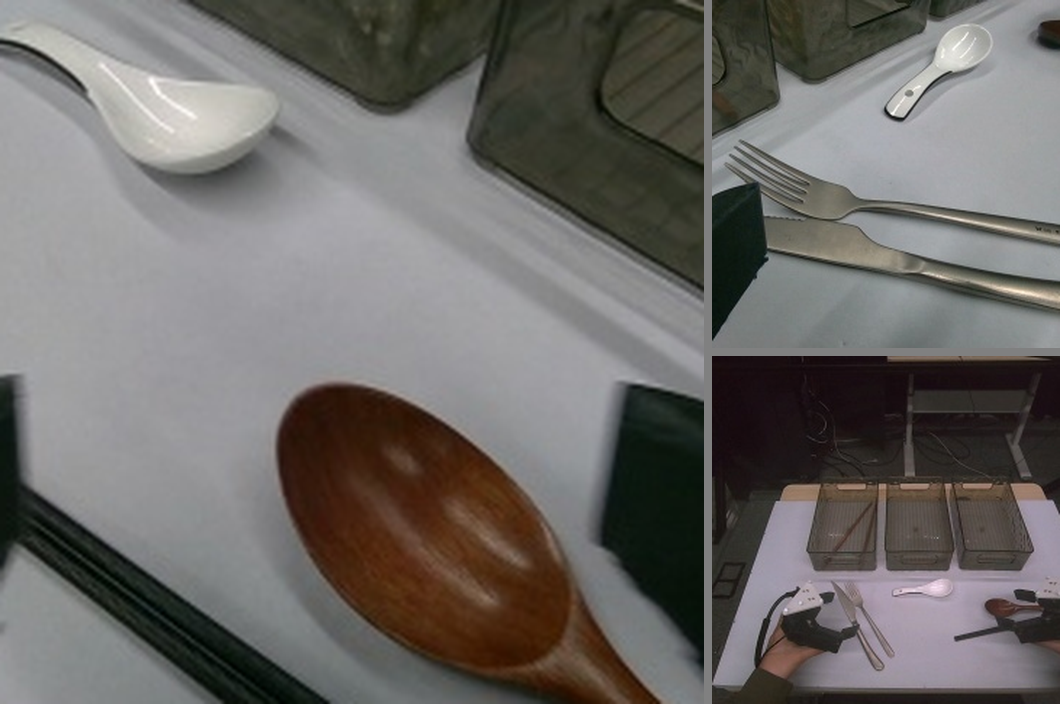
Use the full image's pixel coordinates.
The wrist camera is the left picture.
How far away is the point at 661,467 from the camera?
85 mm

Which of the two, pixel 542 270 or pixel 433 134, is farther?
pixel 433 134

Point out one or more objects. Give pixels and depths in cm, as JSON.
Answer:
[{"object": "wooden spoon", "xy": [437, 542], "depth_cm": 14.9}]

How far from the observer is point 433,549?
5.83 inches

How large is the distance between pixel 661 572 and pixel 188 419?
0.108 metres

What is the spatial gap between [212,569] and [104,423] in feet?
0.144

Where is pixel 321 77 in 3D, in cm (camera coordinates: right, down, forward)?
(-1.1, -9.1, 24.6)

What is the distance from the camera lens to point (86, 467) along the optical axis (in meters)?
0.158

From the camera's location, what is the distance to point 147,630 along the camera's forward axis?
0.137m

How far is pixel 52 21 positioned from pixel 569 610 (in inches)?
10.23

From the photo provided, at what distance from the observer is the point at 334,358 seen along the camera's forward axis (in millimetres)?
180

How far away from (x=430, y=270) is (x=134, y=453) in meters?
0.091

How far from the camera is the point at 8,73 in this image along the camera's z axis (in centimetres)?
24.4

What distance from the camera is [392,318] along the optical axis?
0.189 m

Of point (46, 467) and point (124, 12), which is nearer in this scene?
point (46, 467)

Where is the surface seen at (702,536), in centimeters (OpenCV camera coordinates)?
(3.5, 1.9, 8.0)

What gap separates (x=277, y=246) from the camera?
0.202m

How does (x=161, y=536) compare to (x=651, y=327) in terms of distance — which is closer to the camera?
(x=161, y=536)
